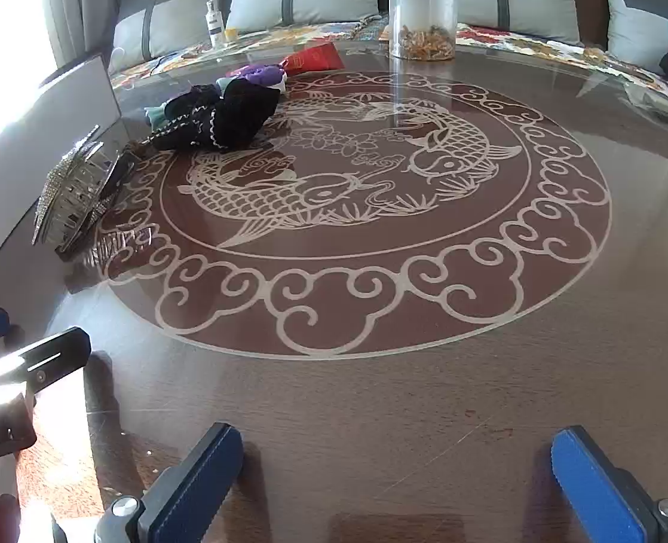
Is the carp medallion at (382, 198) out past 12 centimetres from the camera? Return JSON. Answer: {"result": true}
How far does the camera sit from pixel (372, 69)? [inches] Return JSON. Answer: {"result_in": 14.3}
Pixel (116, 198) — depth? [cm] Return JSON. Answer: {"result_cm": 24.7}
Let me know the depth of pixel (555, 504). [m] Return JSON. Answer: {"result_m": 0.082}
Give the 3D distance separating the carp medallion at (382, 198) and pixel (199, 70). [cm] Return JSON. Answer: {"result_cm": 48.3}
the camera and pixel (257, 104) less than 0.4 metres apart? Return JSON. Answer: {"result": true}
